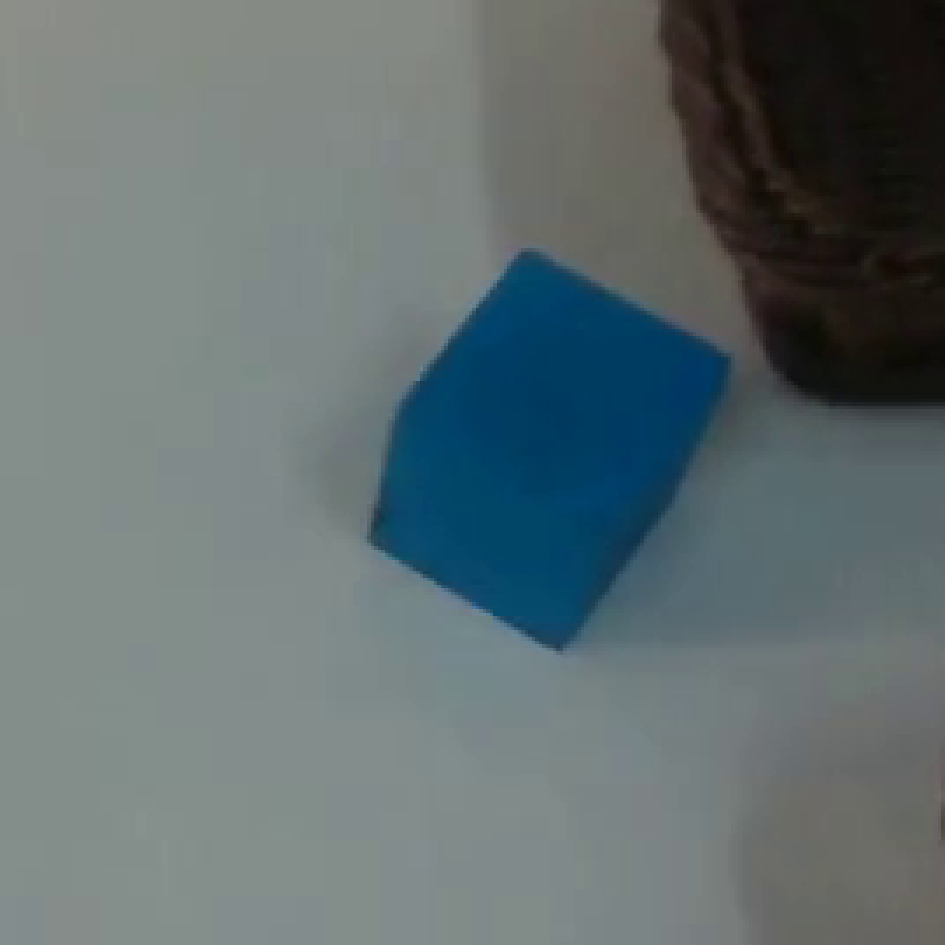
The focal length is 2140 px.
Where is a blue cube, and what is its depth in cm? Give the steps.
Pixel: (544, 446)
Endpoints: (456, 593), (623, 301)
Size in pixels = √((623 - 456)² + (593 - 301)²) = 336 px
Actual size ≈ 6.7 cm
Depth = focal length · actual size / size in pixels = 2140 · 6.7 / 336 = 42.7 cm
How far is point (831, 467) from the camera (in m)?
0.475
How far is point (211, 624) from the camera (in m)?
0.454
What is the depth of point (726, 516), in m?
0.468
